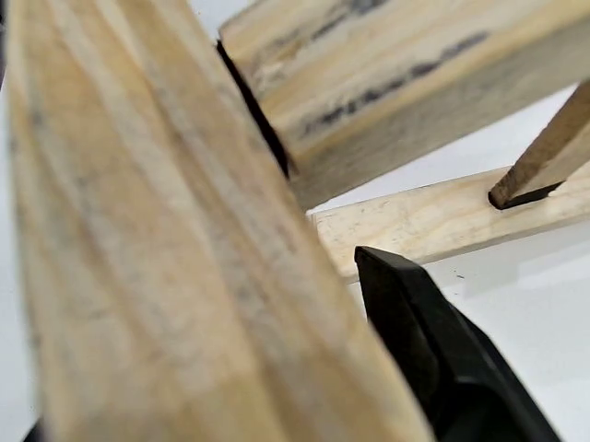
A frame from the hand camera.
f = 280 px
Input: Determine the additional camera distance of pixel (x=536, y=256) over pixel (x=421, y=278). Report lengths in cm.
Output: ~8 centimeters
Input: Estimate depth: pixel (x=482, y=215). Report lengths in cm.
Output: ~15 centimeters
Input: Tell me if pixel (x=475, y=244) is nearer to the camera than 35 centimeters. Answer yes or no.
Output: yes
Input: Check which of pixel (x=367, y=297) and pixel (x=447, y=203) is farther from the camera.
Output: pixel (x=447, y=203)
